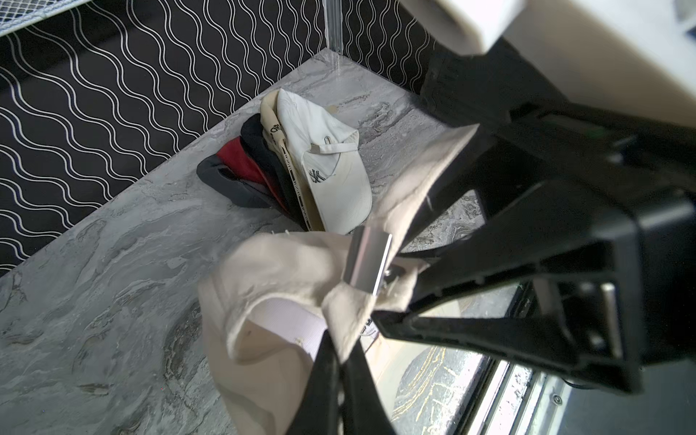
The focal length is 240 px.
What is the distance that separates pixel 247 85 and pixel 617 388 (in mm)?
727

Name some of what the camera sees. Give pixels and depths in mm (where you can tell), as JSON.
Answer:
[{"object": "strap", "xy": [426, 169], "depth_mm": 100}, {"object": "buckle", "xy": [369, 261]}]

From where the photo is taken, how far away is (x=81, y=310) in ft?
1.323

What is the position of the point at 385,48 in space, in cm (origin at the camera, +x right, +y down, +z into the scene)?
(11.9, -40.6, 67.1)

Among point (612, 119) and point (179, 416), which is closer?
point (612, 119)

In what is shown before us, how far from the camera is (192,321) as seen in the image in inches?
15.49

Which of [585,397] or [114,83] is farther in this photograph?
[114,83]

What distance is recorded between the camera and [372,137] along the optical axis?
56.6 centimetres

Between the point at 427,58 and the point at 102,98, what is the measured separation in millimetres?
684

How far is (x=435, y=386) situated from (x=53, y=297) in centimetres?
63.7

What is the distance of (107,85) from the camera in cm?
42.7

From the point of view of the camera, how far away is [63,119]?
410 mm

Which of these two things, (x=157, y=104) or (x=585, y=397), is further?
(x=157, y=104)

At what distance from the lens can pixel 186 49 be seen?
0.487 meters

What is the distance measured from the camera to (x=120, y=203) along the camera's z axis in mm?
496

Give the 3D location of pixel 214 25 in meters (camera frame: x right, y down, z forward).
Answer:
(-0.265, -0.349, 0.501)

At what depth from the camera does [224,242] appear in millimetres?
453

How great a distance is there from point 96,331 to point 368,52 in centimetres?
83.8
